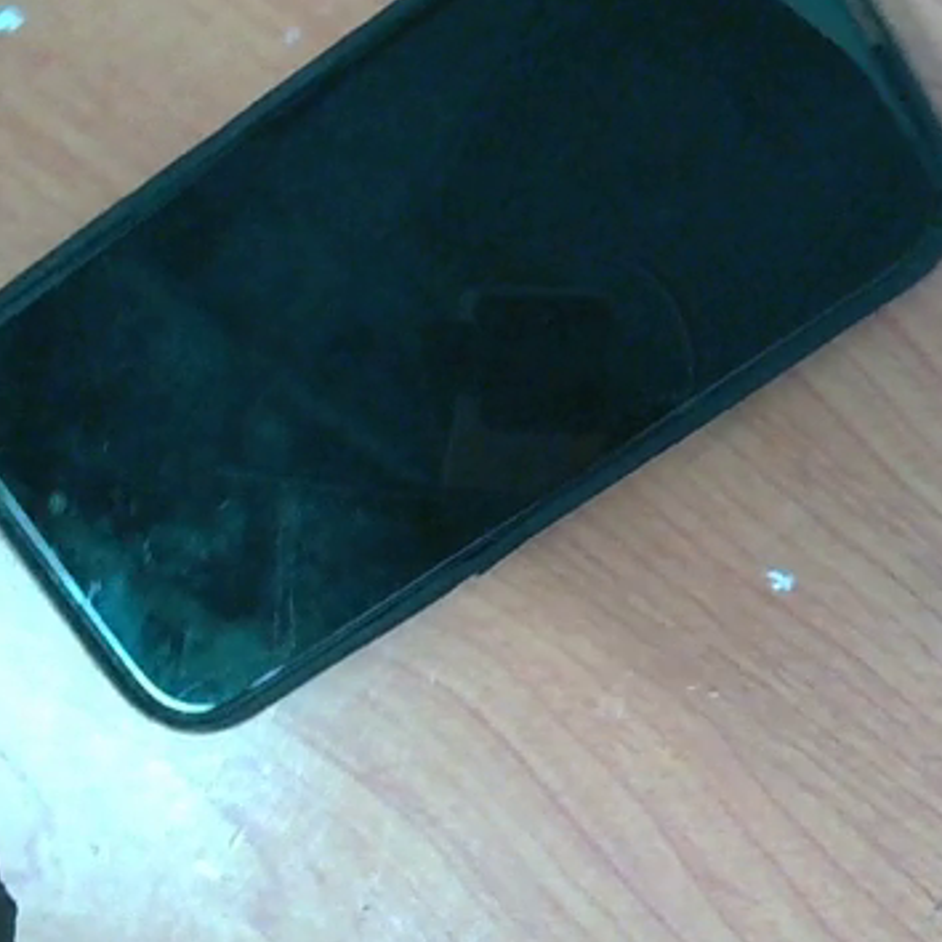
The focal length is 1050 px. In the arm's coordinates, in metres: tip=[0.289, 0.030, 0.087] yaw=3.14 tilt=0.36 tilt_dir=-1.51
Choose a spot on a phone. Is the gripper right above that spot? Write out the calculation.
Phone: pixel (629, 158)
Spot straight below the gripper: (512, 669)
Gap right in the picture ≈ 0.018 m
Gap up in the picture ≈ 0.080 m
Picture right, in the arm's axes = (cos(yaw), sin(yaw)) = (cos(3.14), sin(3.14)) = (-1.000, 0.002)
Picture up, in the arm's axes = (-sin(yaw), cos(yaw)) = (-0.002, -1.000)
Move = gap right × picture right + gap up × picture up = 0.018 × (-1.000, 0.002) + 0.080 × (-0.002, -1.000) = (-0.018, -0.080) m
Target = tip + move = (0.289, 0.030) + (-0.018, -0.080) = (0.271, -0.050) m
Distance to move = √((-0.018)² + (-0.080)²) = 0.082 m
Lined up (within 0.02 m)? 0.082 ≥ 0.02, so no
